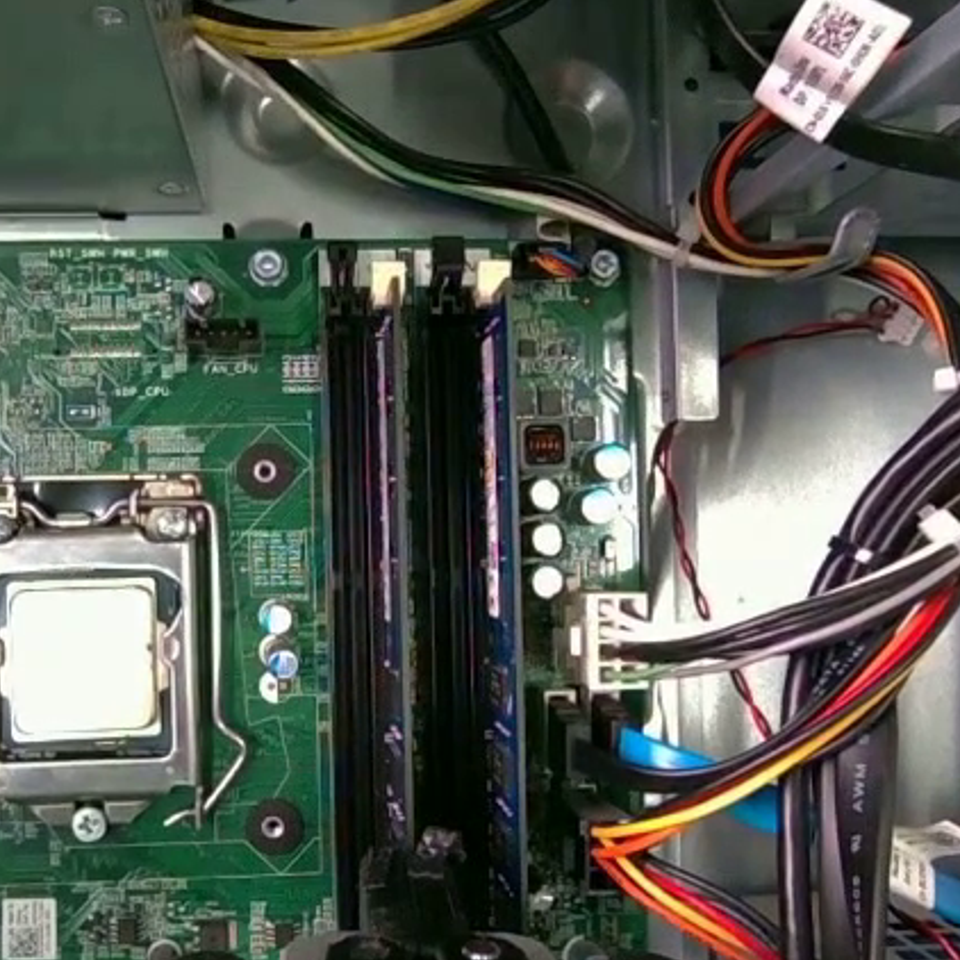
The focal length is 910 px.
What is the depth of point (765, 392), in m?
0.215
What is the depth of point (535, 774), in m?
0.190
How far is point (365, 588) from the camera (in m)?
0.191
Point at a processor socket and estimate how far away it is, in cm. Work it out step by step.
Pixel: (83, 658)
Edges: (79, 581), (79, 740)
Size in the image = 740 - 581 = 159 px
True size ~ 3.3 cm
Distance = focal length * true size / size in the image = 910 * 3.3 / 159 = 18.9 cm
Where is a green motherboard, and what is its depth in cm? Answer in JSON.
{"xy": [83, 321], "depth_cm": 19.0}
